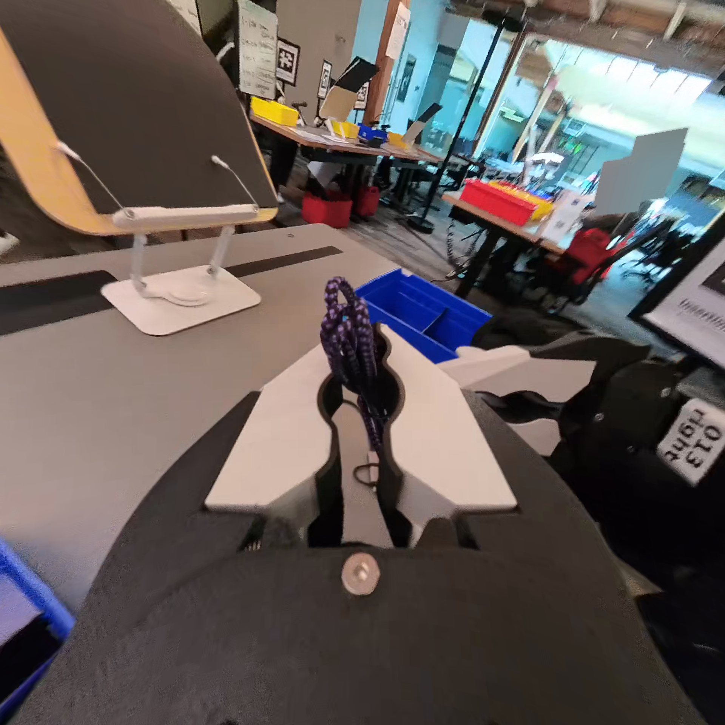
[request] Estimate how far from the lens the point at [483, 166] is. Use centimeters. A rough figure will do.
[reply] 500 cm.
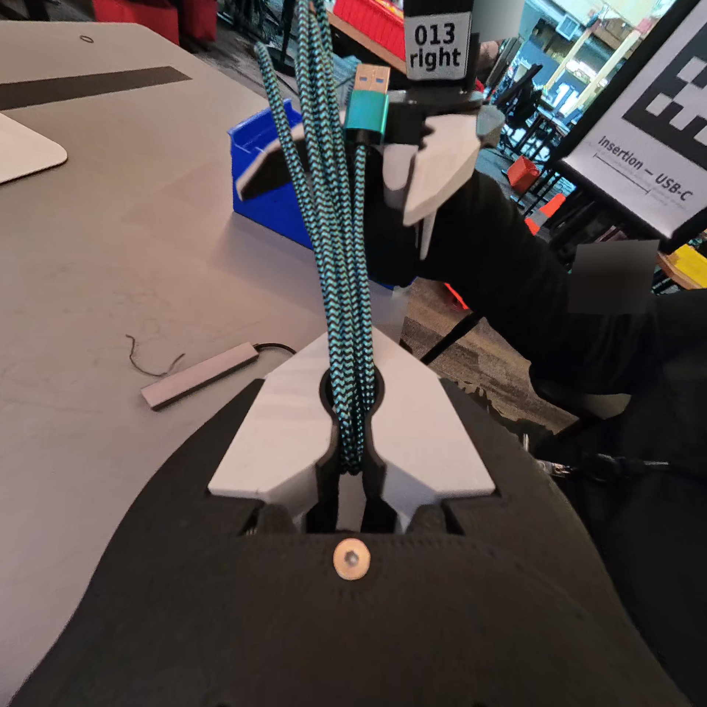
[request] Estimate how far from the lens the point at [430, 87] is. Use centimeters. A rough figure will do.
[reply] 20 cm.
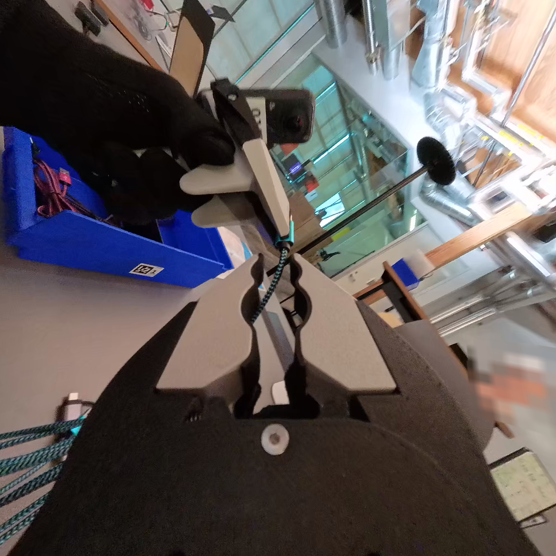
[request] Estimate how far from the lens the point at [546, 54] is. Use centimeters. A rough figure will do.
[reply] 217 cm.
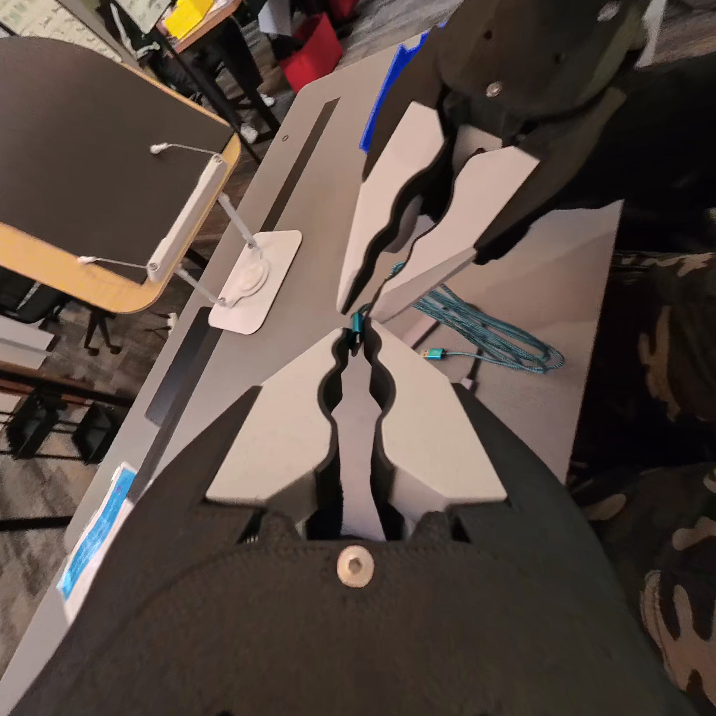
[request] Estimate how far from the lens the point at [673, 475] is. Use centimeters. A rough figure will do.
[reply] 29 cm.
